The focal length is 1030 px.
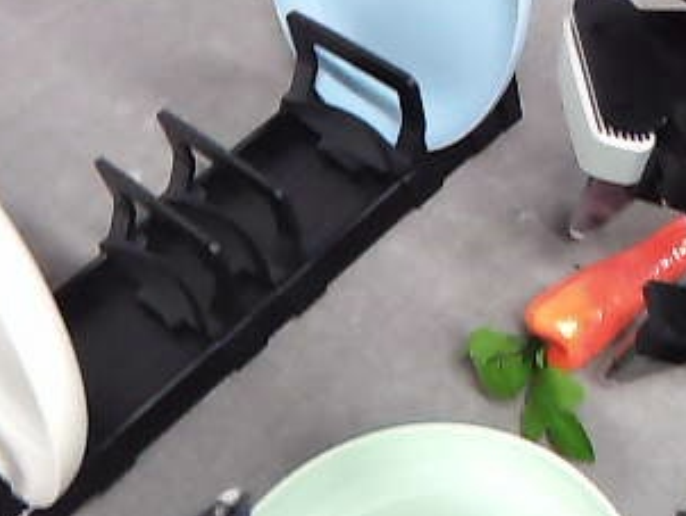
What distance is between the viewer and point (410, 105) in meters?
0.577

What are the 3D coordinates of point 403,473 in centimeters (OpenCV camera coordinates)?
(2.8, 10.3, 48.6)

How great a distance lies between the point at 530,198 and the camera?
59.3cm

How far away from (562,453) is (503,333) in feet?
0.266

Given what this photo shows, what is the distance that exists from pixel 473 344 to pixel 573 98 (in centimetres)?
14.6

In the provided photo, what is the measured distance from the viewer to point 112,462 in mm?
538

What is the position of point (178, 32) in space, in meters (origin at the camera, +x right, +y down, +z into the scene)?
(-0.115, -0.159, 0.762)

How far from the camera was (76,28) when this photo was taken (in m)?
0.793

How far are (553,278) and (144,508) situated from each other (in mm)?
244

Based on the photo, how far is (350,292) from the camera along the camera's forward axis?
585mm

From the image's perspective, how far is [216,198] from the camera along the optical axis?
2.038 feet

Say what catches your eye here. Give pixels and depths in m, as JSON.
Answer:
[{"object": "plate rack", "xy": [178, 289], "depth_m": 0.585}]

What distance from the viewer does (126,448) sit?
1.774 feet

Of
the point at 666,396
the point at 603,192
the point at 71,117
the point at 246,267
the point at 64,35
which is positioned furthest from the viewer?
the point at 64,35

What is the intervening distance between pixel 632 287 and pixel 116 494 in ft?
0.926

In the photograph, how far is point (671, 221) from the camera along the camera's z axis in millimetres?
556

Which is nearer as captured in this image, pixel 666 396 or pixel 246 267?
pixel 666 396

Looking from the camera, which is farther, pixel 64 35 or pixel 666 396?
pixel 64 35
